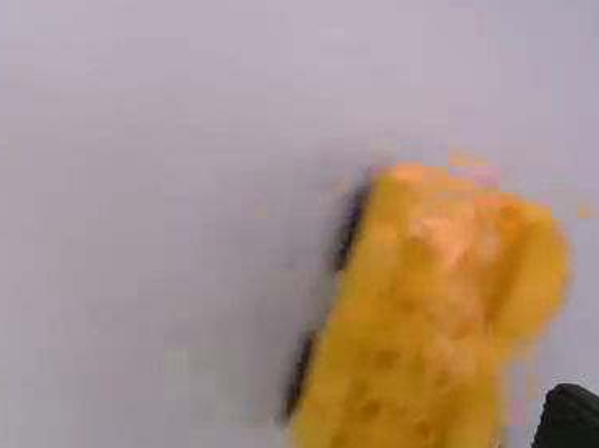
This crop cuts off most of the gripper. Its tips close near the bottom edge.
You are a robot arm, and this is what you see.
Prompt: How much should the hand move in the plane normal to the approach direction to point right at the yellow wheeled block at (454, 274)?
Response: 6.3 cm right, then 2.5 cm down.

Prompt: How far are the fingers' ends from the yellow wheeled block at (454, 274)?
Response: Approximately 10.5 cm.

